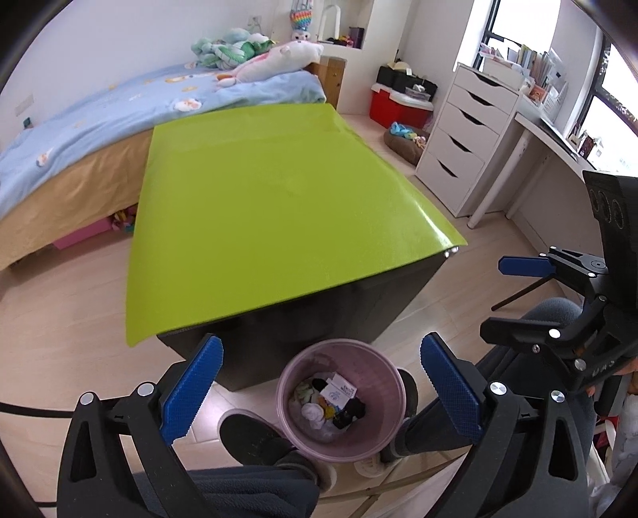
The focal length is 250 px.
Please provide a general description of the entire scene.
The photo shows a bright bedroom with a bed under a light blue patterned cover, a white chest of drawers and a desk beside a window. A table with a bright green top stands in the middle of the pale floor, with a pink bin holding assorted items in front of it. A person's legs and black gripper parts with blue pads are visible in the foreground.
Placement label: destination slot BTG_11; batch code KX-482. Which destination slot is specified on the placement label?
The specified destination slot is BTG_11.
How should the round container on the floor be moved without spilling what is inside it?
Grip it firmly by the rim and keep it upright while lifting it slowly.
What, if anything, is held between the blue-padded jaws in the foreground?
Nothing at all
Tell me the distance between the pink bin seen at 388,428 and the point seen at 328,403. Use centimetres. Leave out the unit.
17.8
